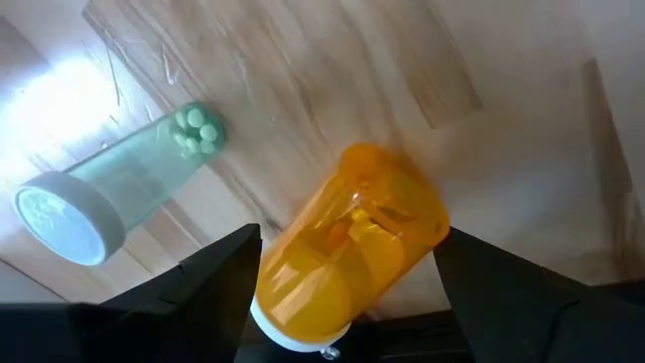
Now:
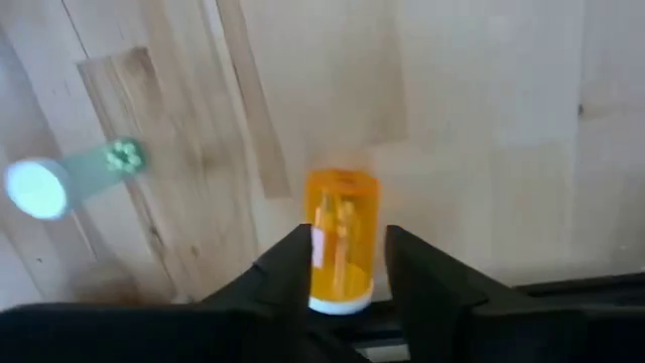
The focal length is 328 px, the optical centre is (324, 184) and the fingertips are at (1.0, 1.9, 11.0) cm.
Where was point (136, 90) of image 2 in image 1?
[164, 17]
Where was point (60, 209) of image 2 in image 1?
[104, 252]
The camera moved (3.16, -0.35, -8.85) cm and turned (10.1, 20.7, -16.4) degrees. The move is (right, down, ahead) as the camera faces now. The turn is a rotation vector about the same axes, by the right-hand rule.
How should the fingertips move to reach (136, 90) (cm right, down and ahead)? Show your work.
Match in image 1: (164, 17)
Lens distortion: small
With the camera's turn undone = (164, 17) rotated by (-10.1, -20.7, 16.4) degrees = (68, -8)
Parallax in y = -8 - 90 = -98 px
Pixels from centre = -8 - 184 = -192 px
Depth = (focal length * move down - pixels from centre * move ahead) / parallax = (328 * (-0.35) - (-192) * (-8.85)) / (-98) = (-114.8 - 1699.2) / (-98) = -1814 / (-98) = 18.5 cm
Right of the camera: about -10.7 cm
Down from the camera: about -5.4 cm
From the fingertips = (right, down, depth) - fingertips = (-10.7, -5.4, 18.5) - (1.0, 1.9, 11.0) = (-11.7, -7.3, 7.5) cm
If I closed now, would that point be between the fingertips? no
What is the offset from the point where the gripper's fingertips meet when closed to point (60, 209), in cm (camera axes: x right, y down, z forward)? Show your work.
Match in image 1: (104, 252)
Lens distortion: small
With the camera's turn undone = (104, 252) rotated by (-10.1, -20.7, 16.4) degrees = (-185, 238)
Parallax in x = -185 - 60 = -245 px
Pixels from centre = -185 - 324 = -509 px
Depth = (focal length * move right - pixels from centre * move ahead) / parallax = (328 * 3.16 - (-509) * (-8.85)) / (-245) = (1036.48 - 4504.65) / (-245) = -3468.17 / (-245) = 14.2 cm
Right of the camera: about -11.6 cm
Down from the camera: about 1.1 cm
From the fingertips = (right, down, depth) - fingertips = (-11.6, 1.1, 14.2) - (1.0, 1.9, 11.0) = (-12.6, -0.8, 3.2) cm
If I closed now, would that point be between the fingertips? no
